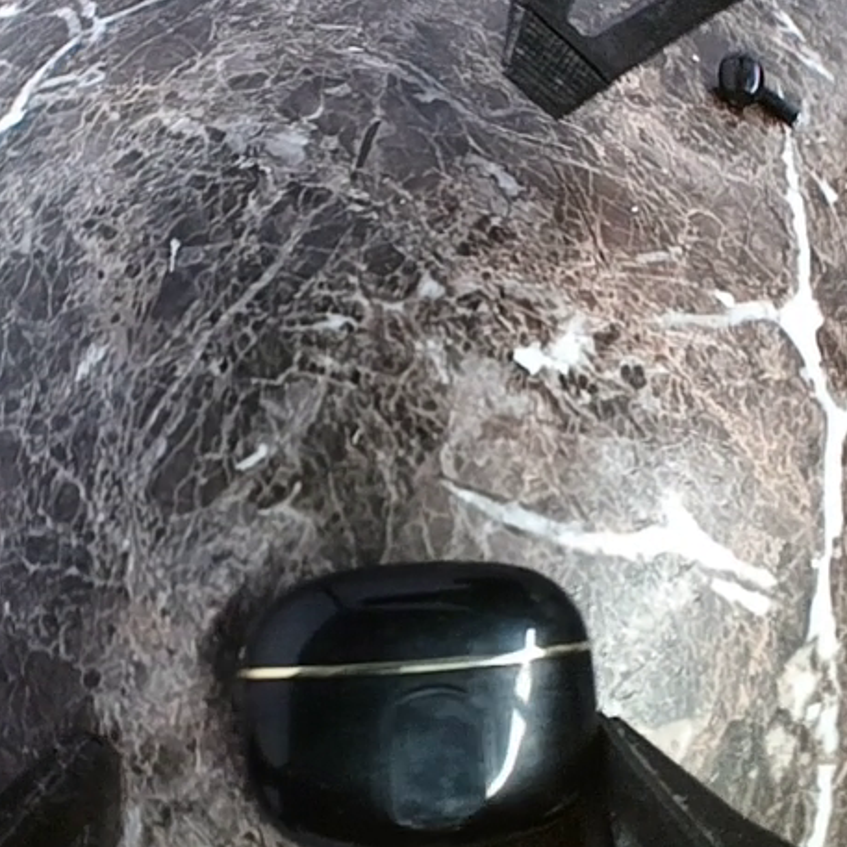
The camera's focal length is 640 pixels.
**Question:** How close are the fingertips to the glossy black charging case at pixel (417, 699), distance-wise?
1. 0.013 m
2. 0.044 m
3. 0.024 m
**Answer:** 3

